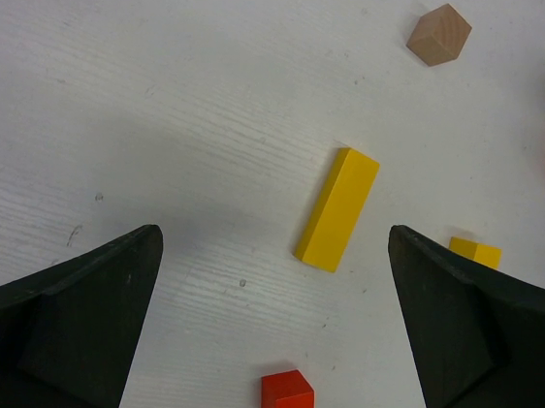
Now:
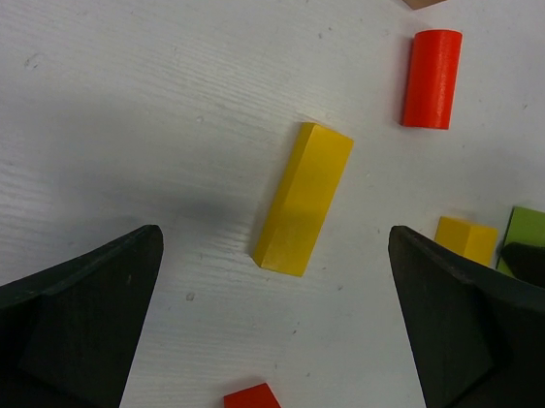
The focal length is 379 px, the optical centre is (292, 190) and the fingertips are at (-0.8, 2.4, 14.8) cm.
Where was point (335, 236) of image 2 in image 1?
[363, 242]
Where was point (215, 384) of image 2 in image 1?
[256, 364]
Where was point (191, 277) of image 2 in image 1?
[244, 266]
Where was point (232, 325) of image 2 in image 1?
[273, 311]
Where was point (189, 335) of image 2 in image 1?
[238, 317]
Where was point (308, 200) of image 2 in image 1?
[342, 209]
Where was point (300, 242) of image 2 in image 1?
[334, 244]
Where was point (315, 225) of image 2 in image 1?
[347, 231]
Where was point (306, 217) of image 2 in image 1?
[340, 223]
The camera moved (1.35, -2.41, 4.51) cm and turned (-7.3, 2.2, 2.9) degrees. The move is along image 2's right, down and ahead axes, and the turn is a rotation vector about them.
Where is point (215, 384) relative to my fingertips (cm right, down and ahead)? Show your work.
Match in image 1: (256, 364)
Lens distortion: small
Without the rotation = (256, 364) rotated by (7.3, -2.2, -2.9) degrees = (251, 311)
Disparity in y = 311 - 384 = -73 px
Pixels from centre = 311 - 190 = 121 px
Depth = (focal length * move down - pixels from centre * move ahead) / disparity = (379 * (-2.41) - 121 * 4.51) / (-73) = (-913.39 - 545.71) / (-73) = -1459.1 / (-73) = 20.0 cm
Right of the camera ~ -4.1 cm
Down from the camera ~ 10.4 cm
From the fingertips = (right, down, depth) - fingertips = (-4.1, 10.4, 20.0) - (-0.8, 2.4, 14.8) = (-3.3, 8.0, 5.2) cm
Would the fingertips close on that exact spot? no
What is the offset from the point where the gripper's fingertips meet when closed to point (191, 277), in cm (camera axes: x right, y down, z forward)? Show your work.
Match in image 1: (244, 266)
Lens distortion: small
Without the rotation = (244, 266) rotated by (7.3, -2.2, -2.9) degrees = (233, 220)
Disparity in y = 220 - 277 = -57 px
Pixels from centre = 220 - 190 = 30 px
Depth = (focal length * move down - pixels from centre * move ahead) / disparity = (379 * (-2.41) - 30 * 4.51) / (-57) = (-913.39 - 135.3) / (-57) = -1048.69 / (-57) = 18.4 cm
Right of the camera = (x - centre x) * depth / focal length = (191 - 292) * 18.4 / 379 = -4.9 cm
Down from the camera = (y - centre y) * depth / focal length = (277 - 190) * 18.4 / 379 = 4.2 cm
From the fingertips = (right, down, depth) - fingertips = (-4.9, 4.2, 18.4) - (-0.8, 2.4, 14.8) = (-4.1, 1.8, 3.6) cm
Would the fingertips close on that exact spot? no
